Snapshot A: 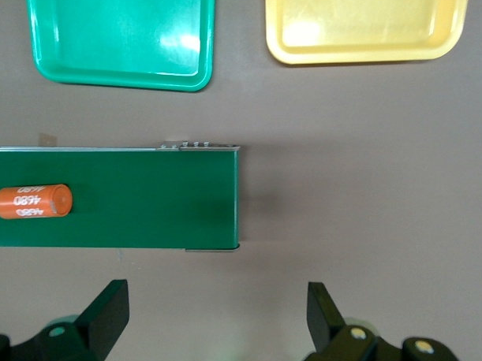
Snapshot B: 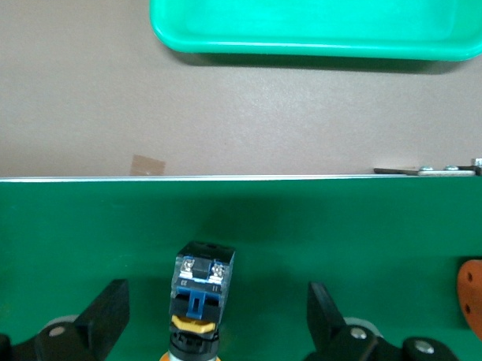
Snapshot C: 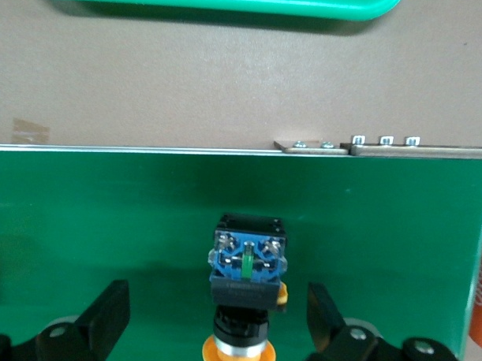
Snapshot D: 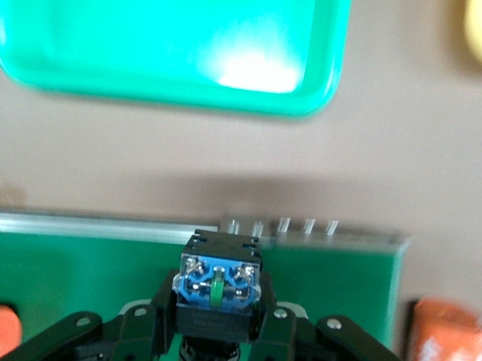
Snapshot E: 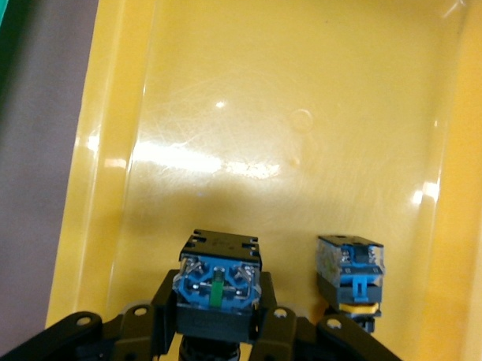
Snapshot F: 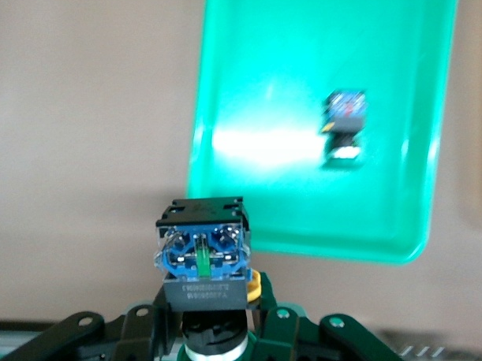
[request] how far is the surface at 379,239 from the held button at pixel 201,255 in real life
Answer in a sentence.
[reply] It's about 28.0 cm.
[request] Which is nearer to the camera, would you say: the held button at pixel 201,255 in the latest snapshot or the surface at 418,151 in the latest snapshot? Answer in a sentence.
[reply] The held button at pixel 201,255 in the latest snapshot is in front.
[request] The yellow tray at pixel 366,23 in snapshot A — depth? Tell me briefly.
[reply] Estimated at 43.1 cm.
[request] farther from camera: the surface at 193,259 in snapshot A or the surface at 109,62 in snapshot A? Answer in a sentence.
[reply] My answer is the surface at 193,259 in snapshot A.
